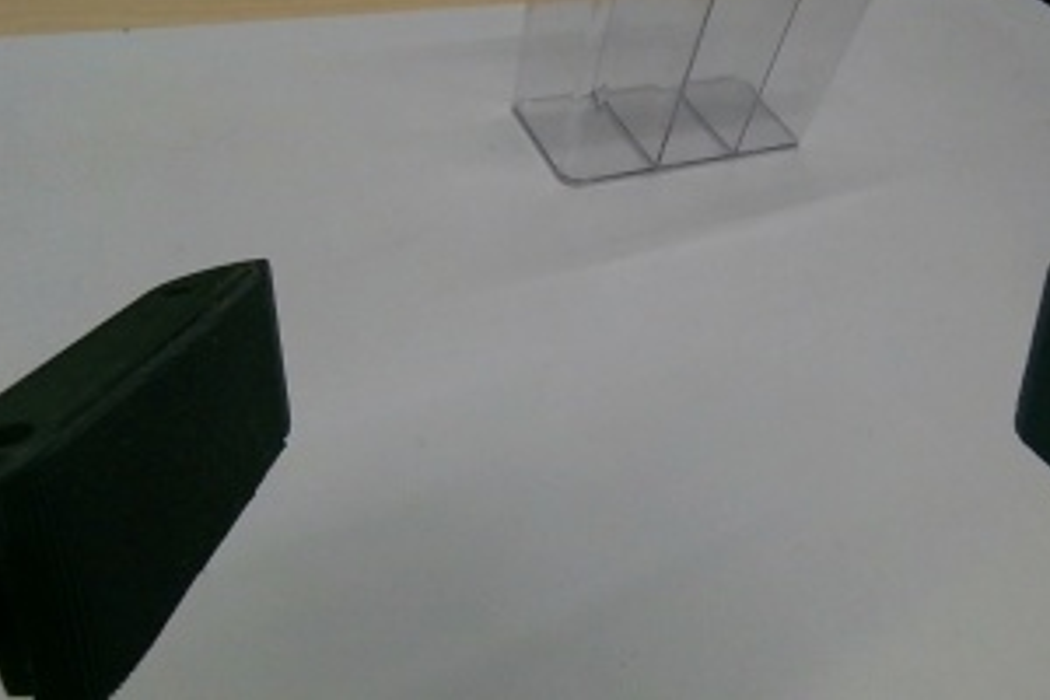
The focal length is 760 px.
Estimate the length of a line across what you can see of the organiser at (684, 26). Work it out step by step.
Real size: about 13.2 cm
Edges: (528, 18), (849, 36)
Size in pixels = sqrt((849 - 528)^2 + (36 - 18)^2) = 322 px
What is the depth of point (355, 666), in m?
0.171
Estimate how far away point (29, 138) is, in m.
0.264
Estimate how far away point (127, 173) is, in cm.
26.1
